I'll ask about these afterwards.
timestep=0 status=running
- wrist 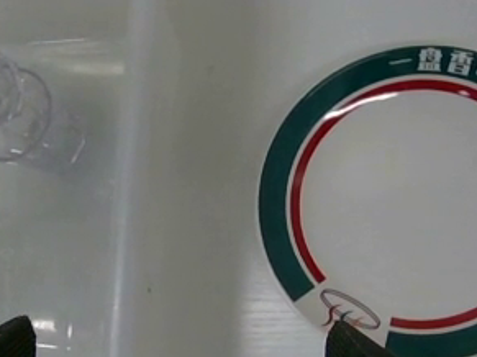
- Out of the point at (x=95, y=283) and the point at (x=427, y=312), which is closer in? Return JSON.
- {"answer": "point at (x=427, y=312)"}
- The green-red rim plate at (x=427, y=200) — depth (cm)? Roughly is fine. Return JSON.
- {"answer_cm": 41}
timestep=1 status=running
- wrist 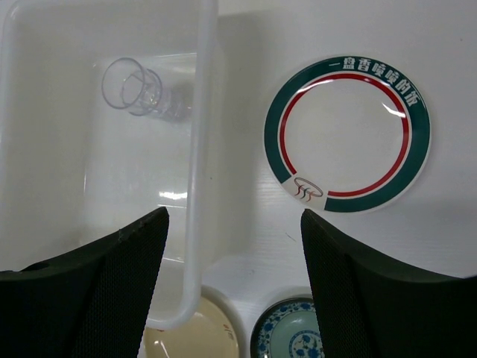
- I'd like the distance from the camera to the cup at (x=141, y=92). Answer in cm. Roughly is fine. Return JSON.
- {"answer_cm": 36}
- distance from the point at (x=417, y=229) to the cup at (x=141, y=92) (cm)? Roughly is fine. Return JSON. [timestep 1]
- {"answer_cm": 38}
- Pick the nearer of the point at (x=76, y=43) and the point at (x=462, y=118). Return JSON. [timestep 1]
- {"answer": "point at (x=462, y=118)"}
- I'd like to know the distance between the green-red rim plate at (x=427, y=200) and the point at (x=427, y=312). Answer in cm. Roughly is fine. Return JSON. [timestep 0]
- {"answer_cm": 7}
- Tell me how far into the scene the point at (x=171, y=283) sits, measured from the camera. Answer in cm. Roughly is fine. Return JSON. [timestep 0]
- {"answer_cm": 44}
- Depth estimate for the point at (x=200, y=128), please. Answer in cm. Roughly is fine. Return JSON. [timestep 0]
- {"answer_cm": 46}
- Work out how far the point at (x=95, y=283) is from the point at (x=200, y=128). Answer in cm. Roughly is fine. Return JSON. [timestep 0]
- {"answer_cm": 14}
